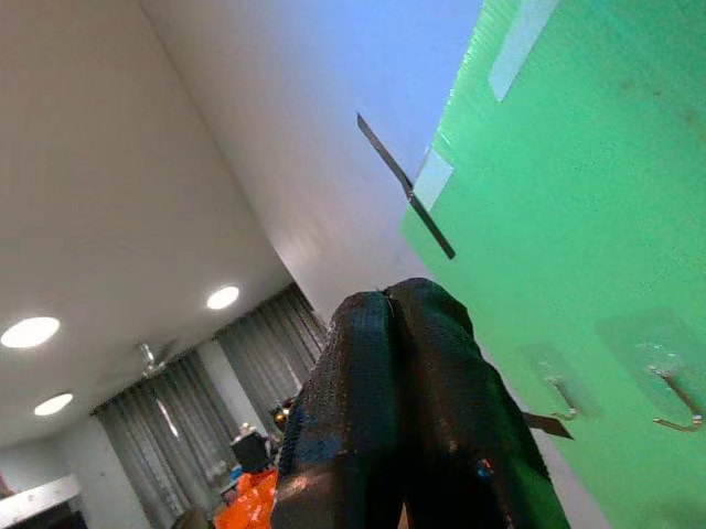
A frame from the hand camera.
How far is the spot at pixel x=567, y=133 from me, looking through this camera (mm)? -> About 169 mm
Tell me the depth offset from the spot at pixel x=673, y=143 to the spot at pixel x=590, y=222. (Unit: mm) -> About 49 mm
how far away is the spot at pixel x=531, y=67 from the spot at pixel x=663, y=230
(Unit: mm) -> About 76 mm
Estimate how far from the lens the spot at pixel x=531, y=67 is. (Unit: mm) -> About 169 mm
Checking: how far is the spot at pixel x=592, y=162 from my camera right now (mm)? -> About 165 mm
Need depth of the spot at pixel x=629, y=239 from the camera. (Unit: mm) -> About 169 mm
Where along the depth axis is the spot at pixel x=663, y=230, counting from the camera (mm)? -> About 152 mm
